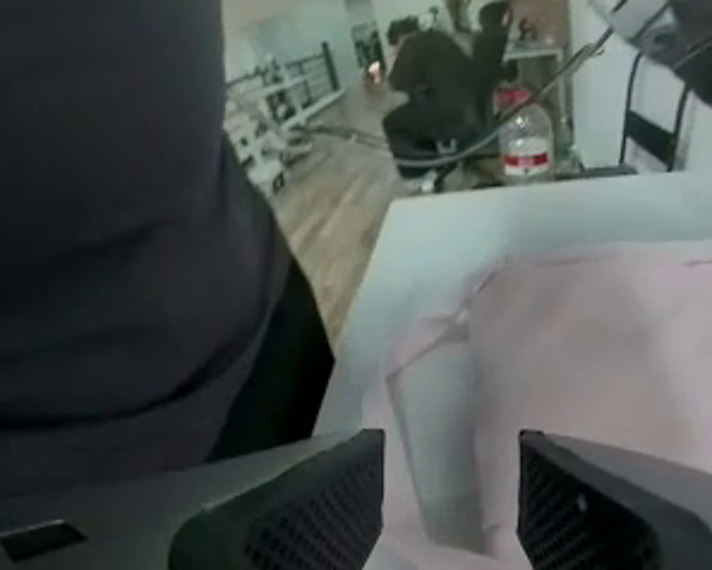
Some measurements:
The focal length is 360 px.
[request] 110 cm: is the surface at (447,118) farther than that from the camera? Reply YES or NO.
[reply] YES
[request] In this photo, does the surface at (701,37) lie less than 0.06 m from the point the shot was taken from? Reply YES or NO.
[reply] NO
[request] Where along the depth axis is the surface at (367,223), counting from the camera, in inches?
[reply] 83.1 in
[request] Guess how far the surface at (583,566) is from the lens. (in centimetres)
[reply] 5.7 cm
